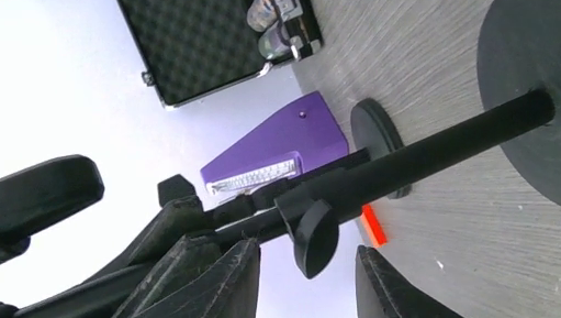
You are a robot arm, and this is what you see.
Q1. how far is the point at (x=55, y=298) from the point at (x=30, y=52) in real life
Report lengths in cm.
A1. About 71.3 cm

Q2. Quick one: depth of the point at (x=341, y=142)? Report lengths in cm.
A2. About 63.5 cm

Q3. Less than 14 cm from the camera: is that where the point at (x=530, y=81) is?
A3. No

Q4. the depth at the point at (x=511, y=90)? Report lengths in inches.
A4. About 9.0 in

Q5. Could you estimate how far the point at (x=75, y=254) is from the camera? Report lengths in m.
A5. About 0.814 m

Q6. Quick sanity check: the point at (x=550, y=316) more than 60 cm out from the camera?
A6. No

